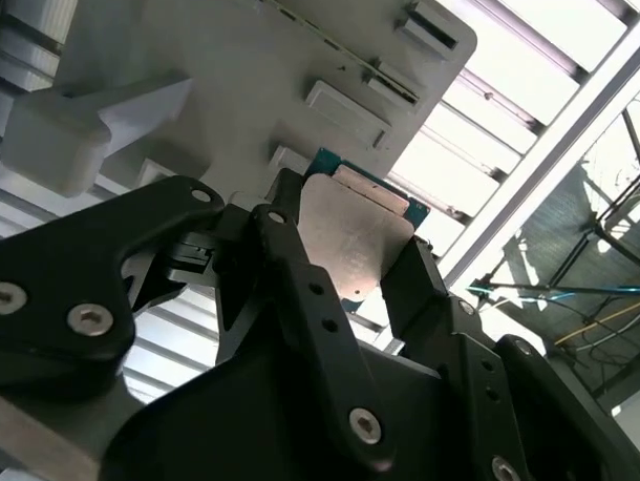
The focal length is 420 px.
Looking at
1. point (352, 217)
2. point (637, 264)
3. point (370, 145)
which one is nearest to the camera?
point (352, 217)

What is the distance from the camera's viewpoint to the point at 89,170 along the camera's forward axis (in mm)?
149

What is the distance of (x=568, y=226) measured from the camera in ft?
4.011

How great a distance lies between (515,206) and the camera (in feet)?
1.001

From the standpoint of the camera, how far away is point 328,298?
0.088 m

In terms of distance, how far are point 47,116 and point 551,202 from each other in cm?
130.0

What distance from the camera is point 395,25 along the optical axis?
0.248 metres

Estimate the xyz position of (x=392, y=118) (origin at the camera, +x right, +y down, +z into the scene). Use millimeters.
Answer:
(48, -80, 270)

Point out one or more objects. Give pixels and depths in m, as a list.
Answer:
- cpu (353, 239): 0.148 m

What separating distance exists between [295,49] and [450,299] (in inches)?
7.66

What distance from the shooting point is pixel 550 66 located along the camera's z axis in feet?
0.867

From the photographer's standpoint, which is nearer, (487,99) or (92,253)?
(92,253)

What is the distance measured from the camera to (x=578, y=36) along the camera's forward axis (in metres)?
0.256

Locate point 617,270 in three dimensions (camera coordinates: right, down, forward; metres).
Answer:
(0.929, 0.094, 1.276)

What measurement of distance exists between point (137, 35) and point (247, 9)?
0.069 metres

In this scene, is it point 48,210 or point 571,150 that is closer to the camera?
point 571,150

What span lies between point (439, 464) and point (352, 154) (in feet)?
0.728

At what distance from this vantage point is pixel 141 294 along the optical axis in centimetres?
10.2
